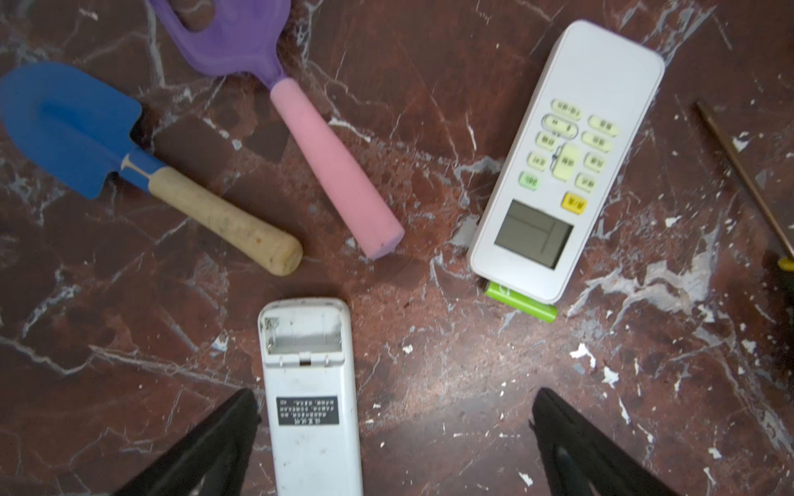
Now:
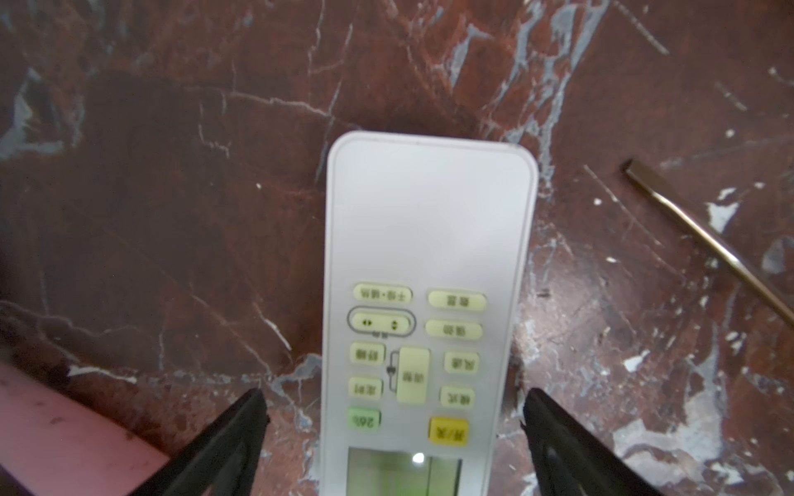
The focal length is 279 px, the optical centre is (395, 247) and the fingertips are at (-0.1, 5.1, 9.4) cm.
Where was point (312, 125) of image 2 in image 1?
[539, 23]
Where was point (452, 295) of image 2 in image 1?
[603, 120]
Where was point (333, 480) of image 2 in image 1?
[494, 222]
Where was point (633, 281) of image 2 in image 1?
[683, 170]
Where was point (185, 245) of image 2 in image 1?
[440, 65]
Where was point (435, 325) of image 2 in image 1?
[589, 135]
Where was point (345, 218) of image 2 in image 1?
[563, 62]
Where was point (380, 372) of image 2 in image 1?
[549, 155]
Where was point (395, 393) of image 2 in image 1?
[553, 170]
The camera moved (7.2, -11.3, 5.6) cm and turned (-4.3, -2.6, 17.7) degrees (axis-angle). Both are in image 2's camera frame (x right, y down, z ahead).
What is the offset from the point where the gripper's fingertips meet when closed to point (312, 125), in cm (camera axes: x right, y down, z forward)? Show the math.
In image 1: (539, 23)
Lens distortion: small, but non-square pixels can throw off triangulation
Depth ≈ 8.7 cm
Right of the camera ≈ -2.6 cm
Down from the camera ≈ -3.5 cm
Offset = (right, down, depth) - fingertips = (-2.6, -3.5, 8.7) - (-0.1, 5.1, 9.4) = (-2.5, -8.6, -0.7) cm
Between the fingers? no
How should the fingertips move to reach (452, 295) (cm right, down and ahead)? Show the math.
In image 1: (603, 120)
Lens distortion: small
Corrected for the turn = (603, 120) rotated by (4.3, 2.6, -17.7) degrees = (577, 24)
Disparity in y = 24 - 295 = -271 px
Pixels from centre = 24 - 247 = -223 px
Depth = (focal length × move down - pixels from centre × move ahead) / disparity = (279 × (-11.3) - (-223) × 5.6) / (-271) = (-3152.7 - (-1248.8)) / (-271) = -1903.9 / (-271) = 7.0 cm
Right of the camera = (x - centre x) × depth / focal length = (452 - 395) × 7.0 / 279 = 1.4 cm
Down from the camera = (y - centre y) × depth / focal length = (295 - 247) × 7.0 / 279 = 1.2 cm
Offset = (right, down, depth) - fingertips = (1.4, 1.2, 7.0) - (-0.1, 5.1, 9.4) = (1.5, -3.9, -2.4) cm
Between the fingers? no
